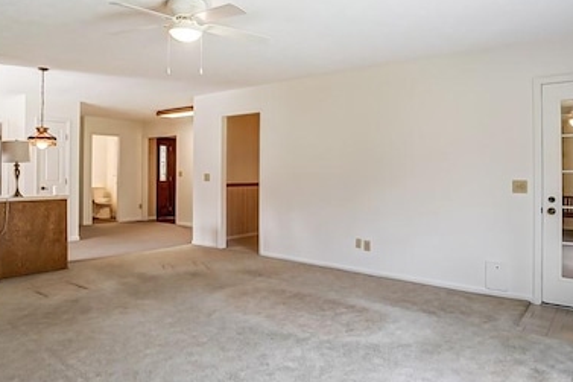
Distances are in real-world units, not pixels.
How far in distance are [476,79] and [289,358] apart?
11.0 ft

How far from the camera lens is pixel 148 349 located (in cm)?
306

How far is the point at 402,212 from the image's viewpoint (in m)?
5.25

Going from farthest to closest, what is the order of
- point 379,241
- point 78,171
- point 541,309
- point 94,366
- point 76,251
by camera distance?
point 78,171 > point 76,251 > point 379,241 > point 541,309 > point 94,366

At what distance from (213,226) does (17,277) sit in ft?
9.82

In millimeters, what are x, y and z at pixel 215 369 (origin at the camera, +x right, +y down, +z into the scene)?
(-450, 1087, 2806)

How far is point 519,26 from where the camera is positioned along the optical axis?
3.88 metres

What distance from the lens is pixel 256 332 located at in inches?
136

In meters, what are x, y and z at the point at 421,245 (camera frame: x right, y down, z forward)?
(1.45, 0.59, 5.15)

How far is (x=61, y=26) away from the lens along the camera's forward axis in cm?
360

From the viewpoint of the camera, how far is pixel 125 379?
2.60m

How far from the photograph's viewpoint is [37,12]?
326 cm

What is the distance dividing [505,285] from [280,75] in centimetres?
342

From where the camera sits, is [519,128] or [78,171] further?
[78,171]

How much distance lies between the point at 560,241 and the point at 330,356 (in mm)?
2662

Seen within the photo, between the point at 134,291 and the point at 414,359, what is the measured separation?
2.74m

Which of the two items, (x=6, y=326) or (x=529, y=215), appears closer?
(x=6, y=326)

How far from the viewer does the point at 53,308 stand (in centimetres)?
387

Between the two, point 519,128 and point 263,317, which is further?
point 519,128

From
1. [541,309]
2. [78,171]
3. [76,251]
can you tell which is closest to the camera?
[541,309]

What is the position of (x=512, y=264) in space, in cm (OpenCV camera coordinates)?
(216, 69, 463)

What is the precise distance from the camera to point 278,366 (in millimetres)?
2885

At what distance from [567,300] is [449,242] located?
1102 millimetres
